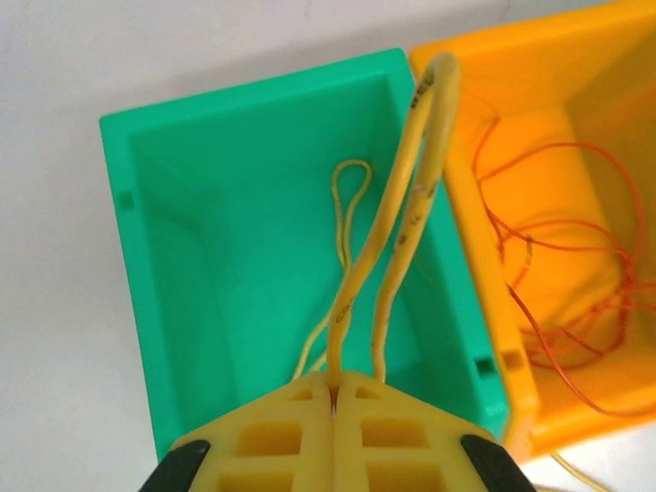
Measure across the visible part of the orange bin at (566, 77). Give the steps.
Real span ≈ 17.2 cm
Edges: (530, 22), (629, 425)
Span in the image = √((629 − 530)² + (425 − 22)²) = 415 px
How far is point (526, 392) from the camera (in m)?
0.14
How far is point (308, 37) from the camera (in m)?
0.24
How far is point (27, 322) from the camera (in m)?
0.21
